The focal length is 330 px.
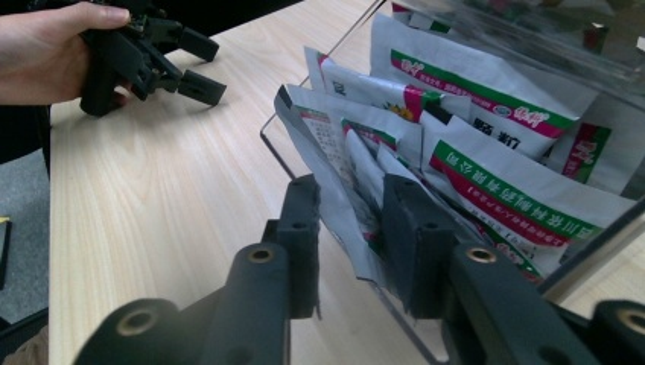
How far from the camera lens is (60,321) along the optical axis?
196mm

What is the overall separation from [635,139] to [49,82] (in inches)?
15.50

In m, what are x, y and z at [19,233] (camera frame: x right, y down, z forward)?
(-1.098, 0.186, 1.190)

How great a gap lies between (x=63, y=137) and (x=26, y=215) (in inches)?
50.00

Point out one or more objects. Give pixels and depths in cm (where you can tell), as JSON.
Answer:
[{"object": "clear box", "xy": [595, 254]}, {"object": "sachets", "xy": [486, 163], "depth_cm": 10.5}]

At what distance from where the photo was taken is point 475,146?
0.351 feet

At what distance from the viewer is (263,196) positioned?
239mm

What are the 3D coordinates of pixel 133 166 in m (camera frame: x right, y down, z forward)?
(-0.162, -0.013, 0.283)

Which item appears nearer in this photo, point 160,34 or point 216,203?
point 216,203

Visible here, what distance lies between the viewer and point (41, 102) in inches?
11.79

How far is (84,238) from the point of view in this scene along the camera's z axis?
238mm

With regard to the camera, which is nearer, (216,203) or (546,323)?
(546,323)

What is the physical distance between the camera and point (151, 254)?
0.219 meters

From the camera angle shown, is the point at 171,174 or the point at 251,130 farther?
the point at 251,130

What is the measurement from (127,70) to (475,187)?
0.951 ft

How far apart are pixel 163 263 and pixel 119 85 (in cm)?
22.4

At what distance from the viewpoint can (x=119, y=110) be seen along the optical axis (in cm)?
34.8

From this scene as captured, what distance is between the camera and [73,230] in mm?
244
